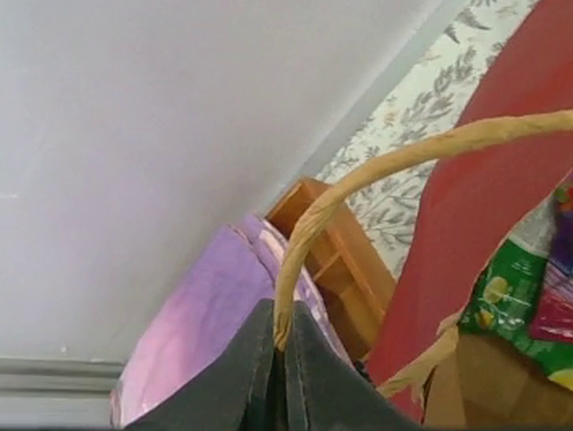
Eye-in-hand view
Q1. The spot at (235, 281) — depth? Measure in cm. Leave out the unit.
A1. 56.0

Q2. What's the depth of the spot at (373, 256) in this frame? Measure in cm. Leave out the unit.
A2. 53.2

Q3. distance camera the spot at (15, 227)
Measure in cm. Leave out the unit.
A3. 55.4

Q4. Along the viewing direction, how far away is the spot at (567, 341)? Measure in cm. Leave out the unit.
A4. 36.5

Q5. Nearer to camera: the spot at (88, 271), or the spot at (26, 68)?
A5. spot at (26, 68)

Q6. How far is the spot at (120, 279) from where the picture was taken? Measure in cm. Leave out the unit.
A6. 65.9

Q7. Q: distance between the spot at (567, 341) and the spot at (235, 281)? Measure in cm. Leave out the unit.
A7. 28.8

